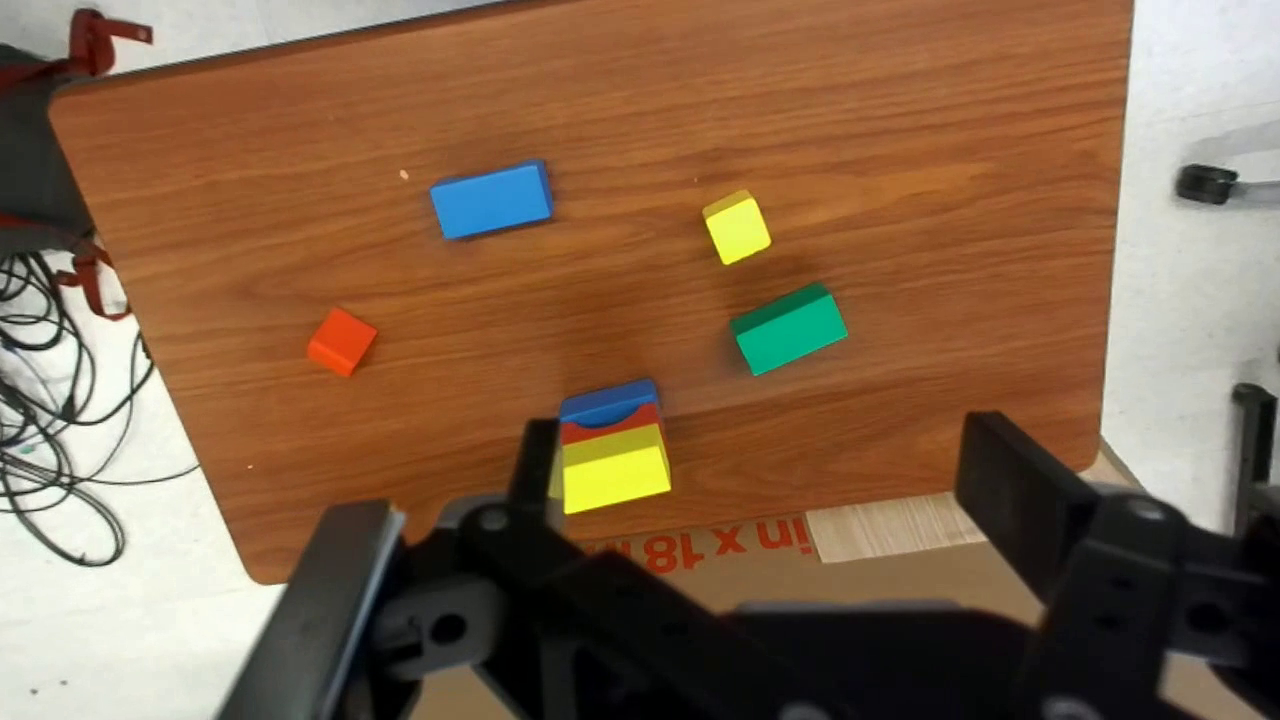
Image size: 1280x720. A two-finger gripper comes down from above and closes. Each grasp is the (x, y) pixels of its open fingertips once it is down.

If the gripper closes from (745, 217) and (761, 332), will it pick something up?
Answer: No

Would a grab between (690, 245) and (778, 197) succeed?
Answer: Yes

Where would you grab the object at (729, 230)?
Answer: [[694, 240], [774, 204]]

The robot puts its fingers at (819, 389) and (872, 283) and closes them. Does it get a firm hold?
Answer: No

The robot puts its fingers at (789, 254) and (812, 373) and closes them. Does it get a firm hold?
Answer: Yes

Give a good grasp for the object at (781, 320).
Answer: [[720, 353], [852, 293]]

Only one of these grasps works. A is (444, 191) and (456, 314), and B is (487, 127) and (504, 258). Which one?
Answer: B

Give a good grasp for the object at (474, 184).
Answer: [[485, 148], [511, 237]]

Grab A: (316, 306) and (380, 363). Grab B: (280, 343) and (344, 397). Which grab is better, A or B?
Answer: A

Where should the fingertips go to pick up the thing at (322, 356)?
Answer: [[306, 321], [383, 363]]

